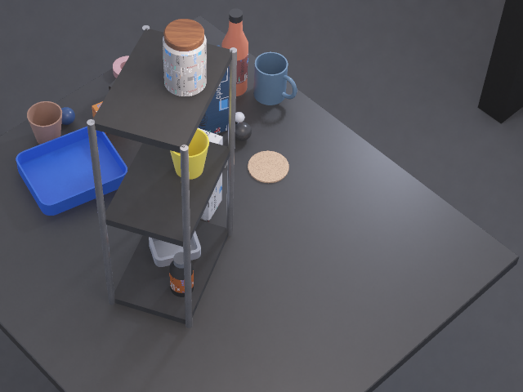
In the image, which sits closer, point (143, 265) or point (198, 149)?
point (198, 149)

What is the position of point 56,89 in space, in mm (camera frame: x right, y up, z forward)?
(-666, 347, 3756)

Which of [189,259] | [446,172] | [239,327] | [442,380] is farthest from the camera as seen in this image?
[446,172]

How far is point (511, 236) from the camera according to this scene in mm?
3439

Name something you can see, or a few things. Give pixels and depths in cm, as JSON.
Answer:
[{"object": "coaster", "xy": [268, 167], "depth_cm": 255.0}]

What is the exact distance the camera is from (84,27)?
3.946 m

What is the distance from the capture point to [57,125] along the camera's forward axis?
8.283ft

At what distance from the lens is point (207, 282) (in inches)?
92.39

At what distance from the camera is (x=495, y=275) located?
2390 mm

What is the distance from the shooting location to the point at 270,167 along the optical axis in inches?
100.42

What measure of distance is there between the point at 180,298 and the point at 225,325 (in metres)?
0.107

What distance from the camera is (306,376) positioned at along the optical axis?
2223mm

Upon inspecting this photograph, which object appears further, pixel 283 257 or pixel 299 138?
pixel 299 138

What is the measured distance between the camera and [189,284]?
2.169 m

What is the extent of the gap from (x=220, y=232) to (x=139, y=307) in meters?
0.245

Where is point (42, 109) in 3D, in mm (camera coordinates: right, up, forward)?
(-485, 193, 2561)

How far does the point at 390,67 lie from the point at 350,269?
1615 mm

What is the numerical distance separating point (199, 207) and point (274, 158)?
18.56 inches
